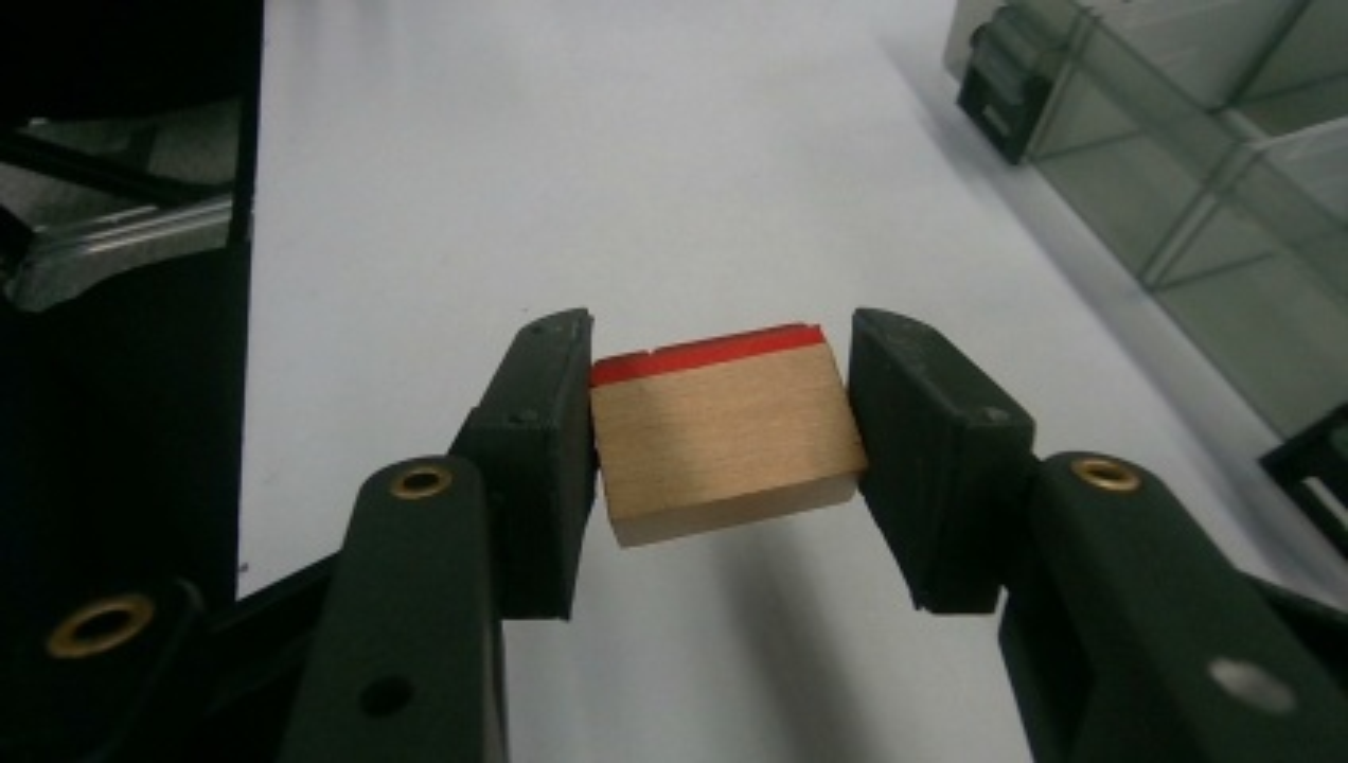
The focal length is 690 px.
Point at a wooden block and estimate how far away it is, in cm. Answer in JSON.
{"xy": [726, 437], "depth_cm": 8.8}
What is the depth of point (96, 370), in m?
0.27
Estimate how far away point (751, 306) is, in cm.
16.6
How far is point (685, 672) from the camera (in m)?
0.12
